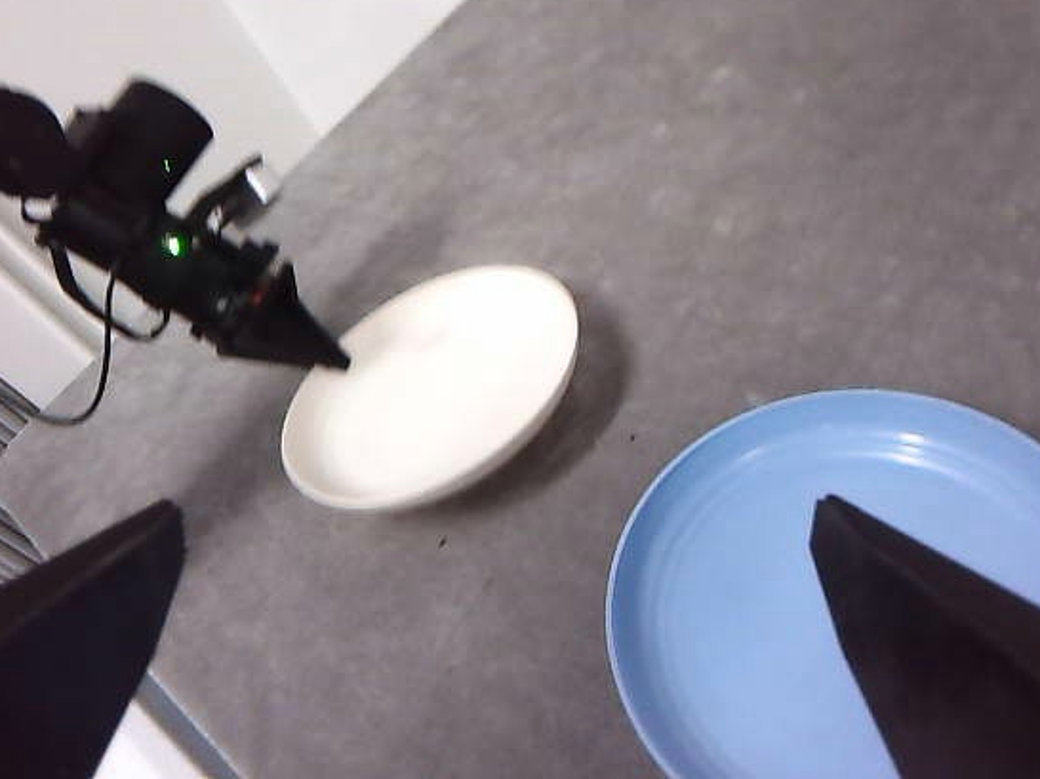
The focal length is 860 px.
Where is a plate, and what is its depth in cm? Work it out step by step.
Position in the image: (435, 381)
Opposite edges: (297, 487), (570, 296)
Apparent size = √((570 − 297)² + (487 − 296)²) = 333 px
True size ≈ 19.9 cm
Distance from the camera = focal length × true size ÷ apparent size = 860 × 19.9 ÷ 333 = 51.4 cm
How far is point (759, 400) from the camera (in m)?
0.46
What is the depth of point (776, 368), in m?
0.46
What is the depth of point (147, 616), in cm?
11.2
